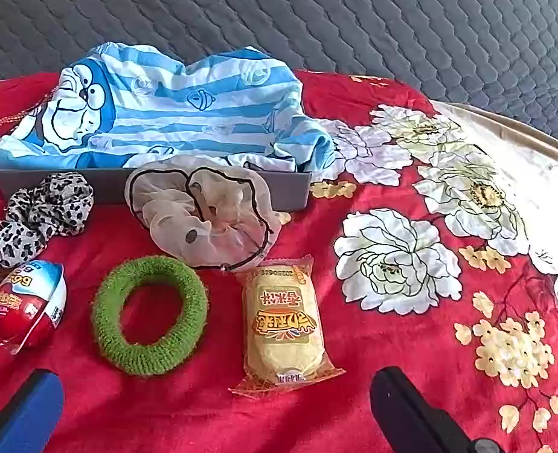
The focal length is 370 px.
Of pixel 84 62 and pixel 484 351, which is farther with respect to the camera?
pixel 84 62

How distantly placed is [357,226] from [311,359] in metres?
0.138

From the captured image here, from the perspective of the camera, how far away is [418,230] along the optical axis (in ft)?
0.986

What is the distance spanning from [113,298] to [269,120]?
0.296 m

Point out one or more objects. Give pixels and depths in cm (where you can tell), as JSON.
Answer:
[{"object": "grey box", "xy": [286, 191], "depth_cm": 30.7}, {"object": "yellow wrapped cake", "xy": [283, 324], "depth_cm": 19.6}, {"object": "leopard scrunchie", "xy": [41, 213], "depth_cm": 24.5}, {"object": "blue striped cloth", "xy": [162, 110], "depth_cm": 46.1}, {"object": "red toy egg", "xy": [29, 303], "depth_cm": 18.4}, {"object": "cream scrunchie", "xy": [208, 216]}]

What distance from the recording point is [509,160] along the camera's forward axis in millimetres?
544

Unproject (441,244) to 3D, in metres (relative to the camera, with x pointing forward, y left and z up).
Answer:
(0.288, -0.136, -0.012)

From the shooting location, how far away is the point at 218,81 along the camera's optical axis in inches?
17.08

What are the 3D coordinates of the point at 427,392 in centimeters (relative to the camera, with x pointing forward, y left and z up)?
(19.1, -9.1, -9.4)

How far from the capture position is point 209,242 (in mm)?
234

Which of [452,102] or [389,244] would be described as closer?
[389,244]

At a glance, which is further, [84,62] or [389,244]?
[84,62]

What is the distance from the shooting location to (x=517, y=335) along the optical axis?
0.225 meters

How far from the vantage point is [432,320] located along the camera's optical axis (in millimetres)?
230

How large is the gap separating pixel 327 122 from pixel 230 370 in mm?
354

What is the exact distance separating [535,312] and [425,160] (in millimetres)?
218

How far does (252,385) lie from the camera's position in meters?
0.180

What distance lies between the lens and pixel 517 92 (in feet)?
2.465
